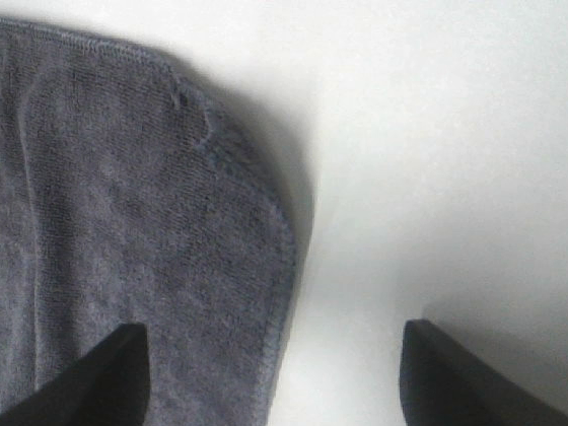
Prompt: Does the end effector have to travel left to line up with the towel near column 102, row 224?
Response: Yes.

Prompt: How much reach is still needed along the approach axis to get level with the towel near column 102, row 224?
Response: Around 9 centimetres to go.

